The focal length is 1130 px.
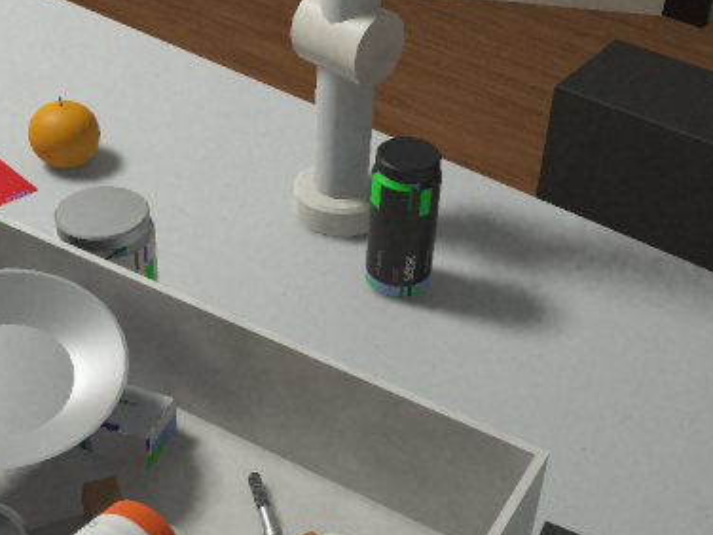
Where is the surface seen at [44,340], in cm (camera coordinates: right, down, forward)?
(-23.2, 5.4, 85.4)

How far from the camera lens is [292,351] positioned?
813 mm

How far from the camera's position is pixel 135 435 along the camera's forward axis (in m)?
0.853

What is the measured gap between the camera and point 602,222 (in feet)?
7.241

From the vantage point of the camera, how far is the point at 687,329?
1.035 metres

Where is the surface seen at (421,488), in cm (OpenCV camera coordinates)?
(4.8, 15.9, 81.9)

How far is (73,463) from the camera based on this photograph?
872mm

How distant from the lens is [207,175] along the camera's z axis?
3.922 feet

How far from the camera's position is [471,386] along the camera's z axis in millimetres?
963

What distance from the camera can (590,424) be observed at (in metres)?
0.934

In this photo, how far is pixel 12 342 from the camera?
2.781 ft

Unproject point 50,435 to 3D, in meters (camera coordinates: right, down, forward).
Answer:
(-0.212, 0.116, 0.797)
